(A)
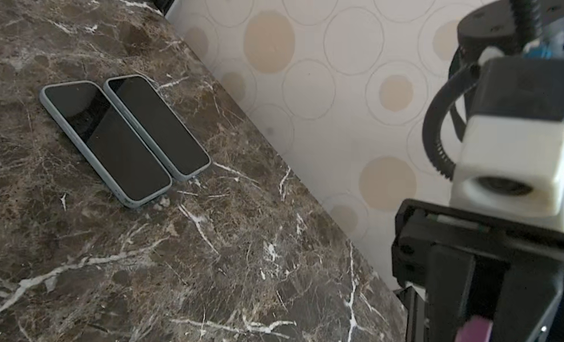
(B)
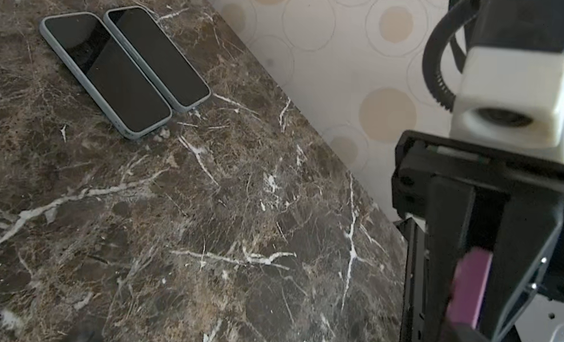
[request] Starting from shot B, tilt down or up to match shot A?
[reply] up
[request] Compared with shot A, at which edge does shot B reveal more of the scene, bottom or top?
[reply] bottom
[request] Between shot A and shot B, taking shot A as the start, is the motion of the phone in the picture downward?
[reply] no
